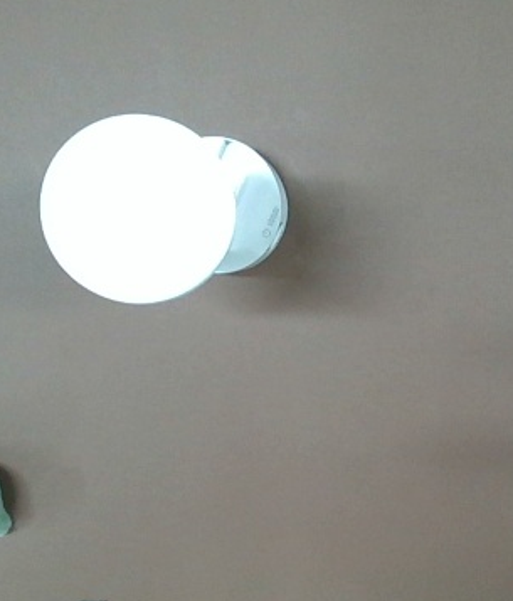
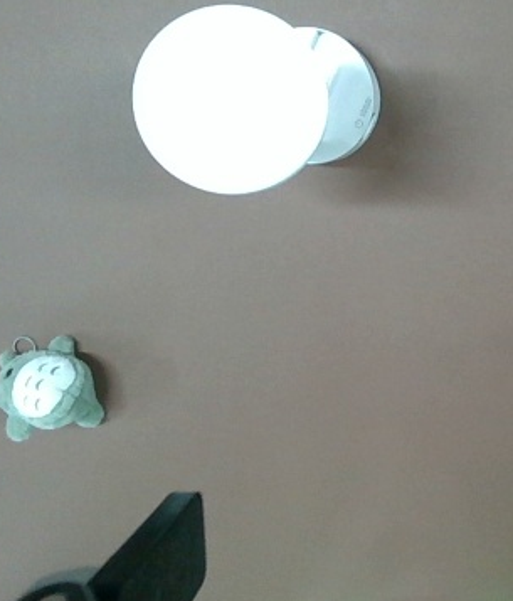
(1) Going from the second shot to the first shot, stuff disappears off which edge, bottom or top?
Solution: Bottom.
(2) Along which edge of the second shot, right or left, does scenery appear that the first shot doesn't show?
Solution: Left.
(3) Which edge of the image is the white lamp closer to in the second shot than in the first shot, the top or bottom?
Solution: Top.
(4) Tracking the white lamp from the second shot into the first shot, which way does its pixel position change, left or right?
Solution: Left.
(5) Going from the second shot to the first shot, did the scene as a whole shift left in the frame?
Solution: Yes.
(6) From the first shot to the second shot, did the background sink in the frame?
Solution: No.
